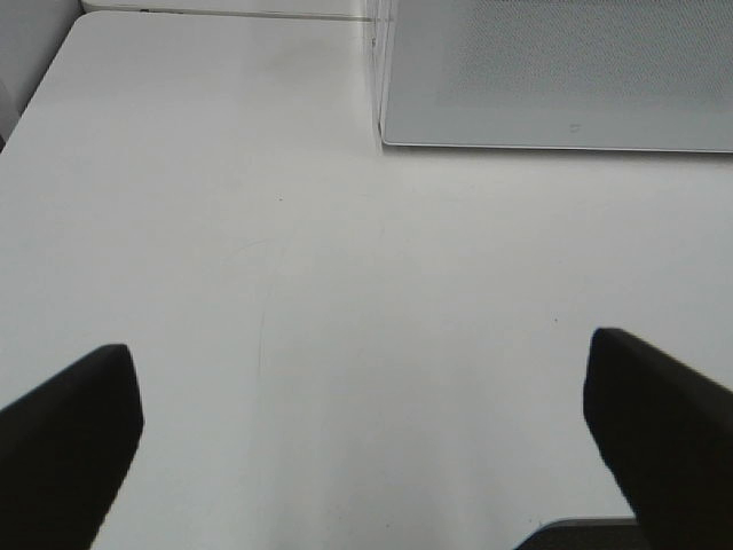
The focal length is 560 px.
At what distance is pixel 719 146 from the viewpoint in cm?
55.0

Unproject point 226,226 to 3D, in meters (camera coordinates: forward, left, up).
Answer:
(0.484, 0.118, 0.020)

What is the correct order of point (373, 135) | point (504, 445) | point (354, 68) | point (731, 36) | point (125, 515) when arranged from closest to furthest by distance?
point (125, 515) → point (504, 445) → point (731, 36) → point (373, 135) → point (354, 68)

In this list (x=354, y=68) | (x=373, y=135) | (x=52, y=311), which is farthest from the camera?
(x=354, y=68)

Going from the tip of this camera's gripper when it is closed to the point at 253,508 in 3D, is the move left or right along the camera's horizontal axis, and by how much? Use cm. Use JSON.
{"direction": "left", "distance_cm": 6.5}

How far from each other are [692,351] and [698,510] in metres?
0.38

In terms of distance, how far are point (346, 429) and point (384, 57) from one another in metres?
0.32

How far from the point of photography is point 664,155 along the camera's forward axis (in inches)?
22.22

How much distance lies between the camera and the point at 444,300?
441mm

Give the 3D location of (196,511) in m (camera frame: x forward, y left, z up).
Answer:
(0.334, 0.098, -0.153)

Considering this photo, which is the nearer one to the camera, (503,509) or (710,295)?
(503,509)

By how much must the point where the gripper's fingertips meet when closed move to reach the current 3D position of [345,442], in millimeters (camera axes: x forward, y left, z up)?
(244, 12, -92)

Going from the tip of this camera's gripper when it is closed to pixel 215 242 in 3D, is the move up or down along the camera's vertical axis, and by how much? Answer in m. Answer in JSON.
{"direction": "up", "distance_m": 0.038}

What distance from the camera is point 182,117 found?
580 mm

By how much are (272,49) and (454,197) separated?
30.8cm

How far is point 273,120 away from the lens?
0.58m

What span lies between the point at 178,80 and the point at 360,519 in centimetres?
49.1

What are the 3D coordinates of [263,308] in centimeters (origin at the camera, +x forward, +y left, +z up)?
(43.0, 7.6, -4.5)

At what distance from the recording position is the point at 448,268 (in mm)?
462

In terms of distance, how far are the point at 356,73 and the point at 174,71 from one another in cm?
20.3

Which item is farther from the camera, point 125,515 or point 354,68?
point 354,68

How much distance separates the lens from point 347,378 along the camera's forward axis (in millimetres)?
395

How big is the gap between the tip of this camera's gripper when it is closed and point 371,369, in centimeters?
28.4

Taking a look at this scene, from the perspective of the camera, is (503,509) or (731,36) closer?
(503,509)

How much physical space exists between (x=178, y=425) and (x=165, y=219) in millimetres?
190

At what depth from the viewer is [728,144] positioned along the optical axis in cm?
54.9

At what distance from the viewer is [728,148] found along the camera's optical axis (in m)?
0.55
